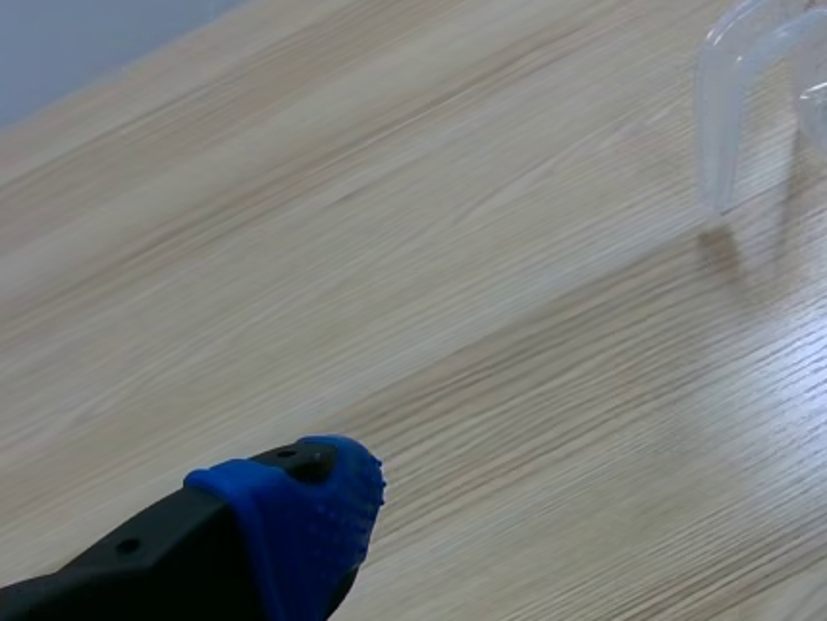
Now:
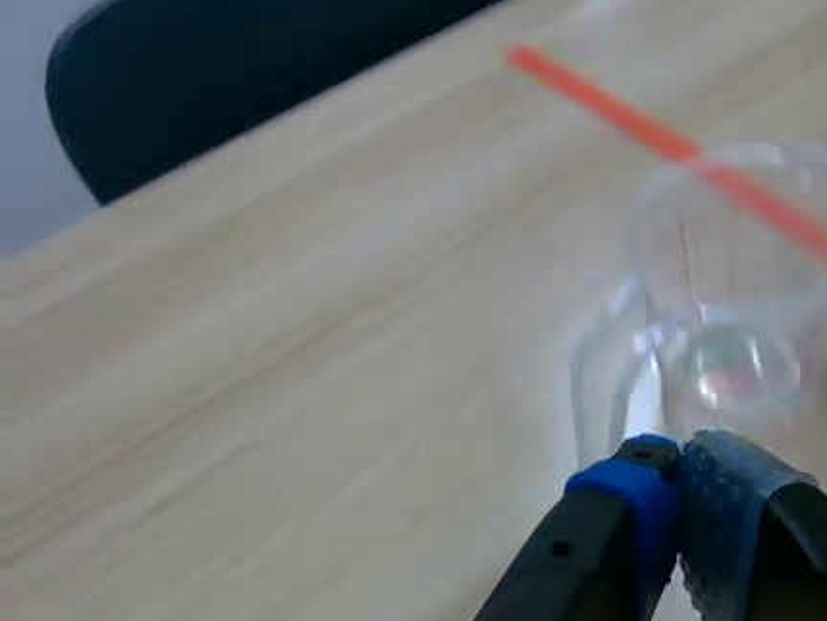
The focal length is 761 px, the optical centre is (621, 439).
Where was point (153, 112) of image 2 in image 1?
out of view
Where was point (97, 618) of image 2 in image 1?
[294, 274]
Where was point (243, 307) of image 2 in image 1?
[435, 42]
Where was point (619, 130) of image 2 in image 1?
out of view
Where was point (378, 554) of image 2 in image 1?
[514, 247]
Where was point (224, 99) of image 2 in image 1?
out of view
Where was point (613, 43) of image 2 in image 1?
out of view
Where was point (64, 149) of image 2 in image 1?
out of view
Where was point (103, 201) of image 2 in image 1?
out of view
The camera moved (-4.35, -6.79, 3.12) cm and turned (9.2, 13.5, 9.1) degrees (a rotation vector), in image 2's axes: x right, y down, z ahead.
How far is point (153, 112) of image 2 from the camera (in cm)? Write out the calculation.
In image 1: out of view, so can't triangulate
Depth by eye ≈ 50.5 cm
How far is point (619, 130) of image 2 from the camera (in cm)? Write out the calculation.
In image 1: out of view, so can't triangulate
Depth by eye ≈ 47.4 cm
